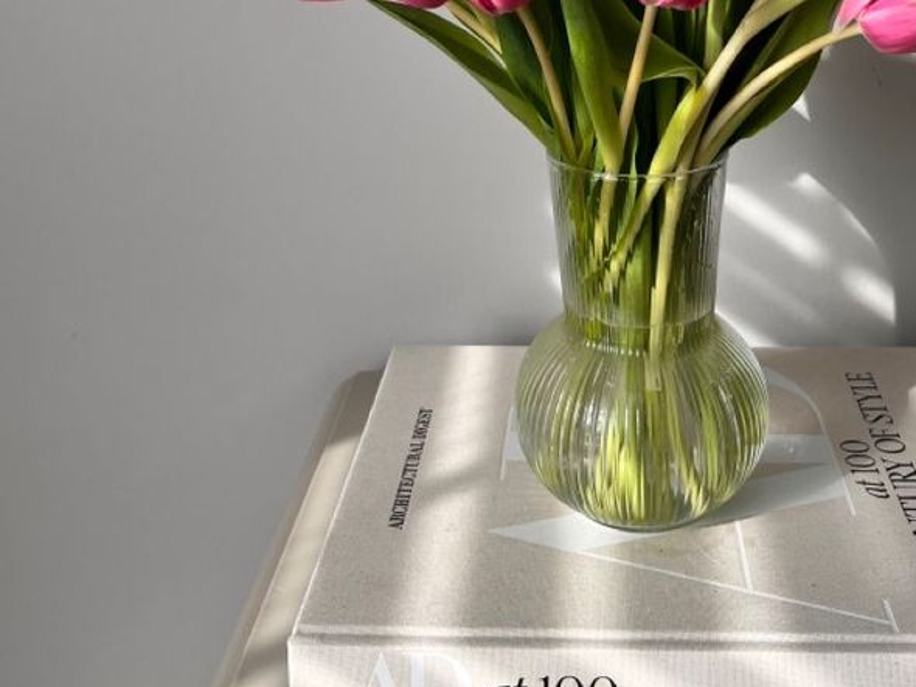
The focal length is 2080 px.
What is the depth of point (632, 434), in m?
0.982
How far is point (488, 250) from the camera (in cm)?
122.7
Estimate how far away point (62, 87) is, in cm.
121.0
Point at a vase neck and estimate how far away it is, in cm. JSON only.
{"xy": [637, 250], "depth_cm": 97.7}
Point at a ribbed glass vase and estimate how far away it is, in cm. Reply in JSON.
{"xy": [640, 354], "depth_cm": 98.6}
